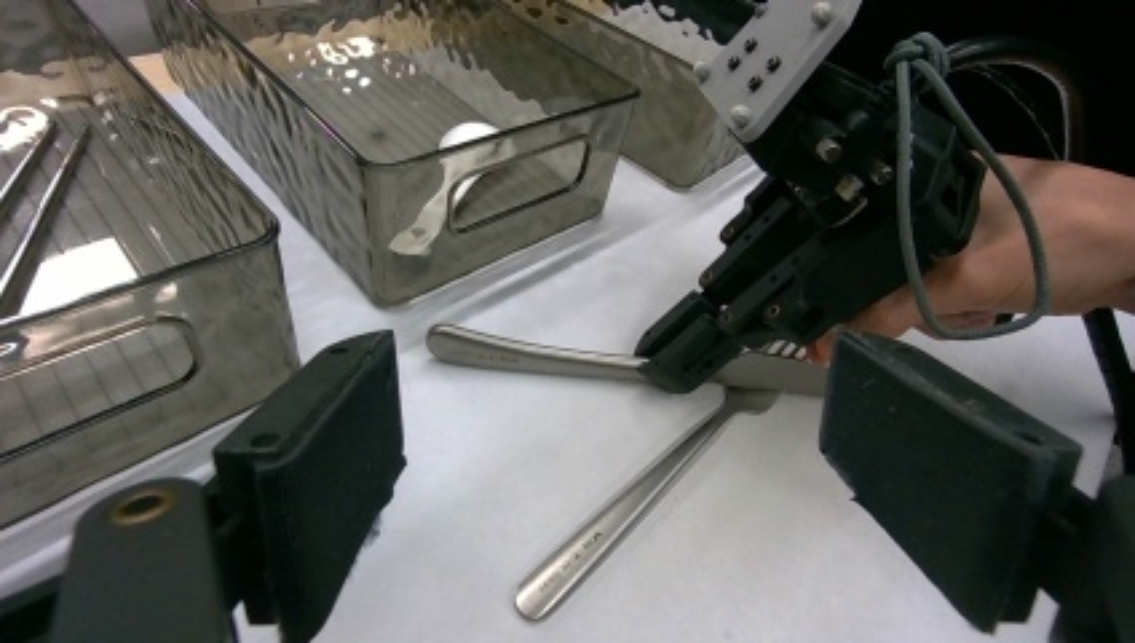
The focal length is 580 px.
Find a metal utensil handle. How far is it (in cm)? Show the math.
Pixel: (461, 346)
Endpoints: (426, 339), (643, 377)
Span in the image = sqrt((643 - 426)**2 + (377 - 339)**2) = 220 px
Physical span ~ 9.6 cm
Distance from the camera = focal length * physical span / span in the image = 580 * 9.6 / 220 = 25.3 cm
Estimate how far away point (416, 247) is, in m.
0.25
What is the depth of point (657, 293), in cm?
30.8
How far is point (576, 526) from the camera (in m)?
0.21
